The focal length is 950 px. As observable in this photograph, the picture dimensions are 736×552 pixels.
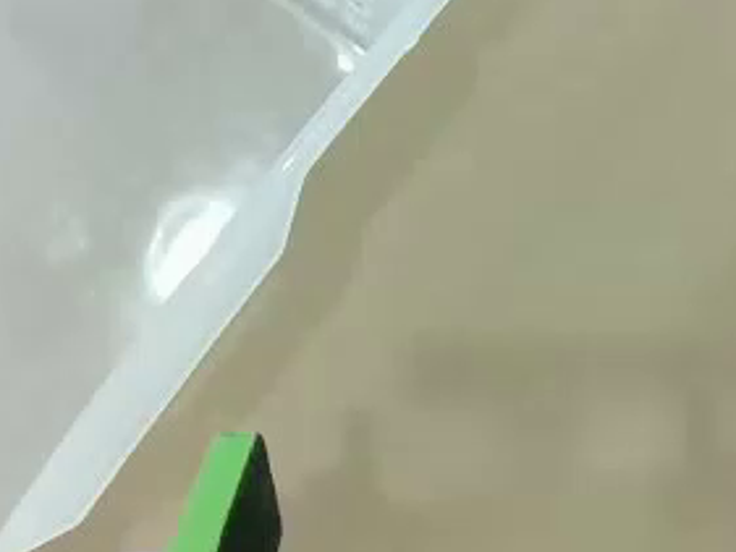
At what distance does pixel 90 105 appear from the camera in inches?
10.30

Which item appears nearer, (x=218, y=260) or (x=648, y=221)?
(x=218, y=260)

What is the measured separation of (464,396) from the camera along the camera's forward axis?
0.857 ft

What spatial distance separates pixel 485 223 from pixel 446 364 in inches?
1.61

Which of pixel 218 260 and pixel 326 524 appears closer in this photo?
pixel 218 260

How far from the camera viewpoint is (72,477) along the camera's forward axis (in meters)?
0.186

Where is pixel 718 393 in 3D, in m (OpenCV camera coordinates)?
(0.100, 0.036, 0.261)

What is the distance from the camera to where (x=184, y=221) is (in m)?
0.260

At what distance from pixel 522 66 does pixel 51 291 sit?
149mm

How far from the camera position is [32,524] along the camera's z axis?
18.6 centimetres

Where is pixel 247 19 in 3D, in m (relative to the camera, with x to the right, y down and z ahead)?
(-0.035, -0.072, 0.262)

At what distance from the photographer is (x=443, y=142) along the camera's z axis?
26.4 cm

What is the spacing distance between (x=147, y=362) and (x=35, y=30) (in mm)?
128

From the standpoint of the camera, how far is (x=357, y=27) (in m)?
0.249

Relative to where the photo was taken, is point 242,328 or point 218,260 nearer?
point 218,260

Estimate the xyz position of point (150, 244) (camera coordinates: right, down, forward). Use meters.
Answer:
(-0.060, -0.008, 0.260)

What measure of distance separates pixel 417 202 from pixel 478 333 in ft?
0.131

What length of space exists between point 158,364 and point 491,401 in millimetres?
107

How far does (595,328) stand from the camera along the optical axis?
10.32 inches

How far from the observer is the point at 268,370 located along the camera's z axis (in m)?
0.262

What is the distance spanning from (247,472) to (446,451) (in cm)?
13.4
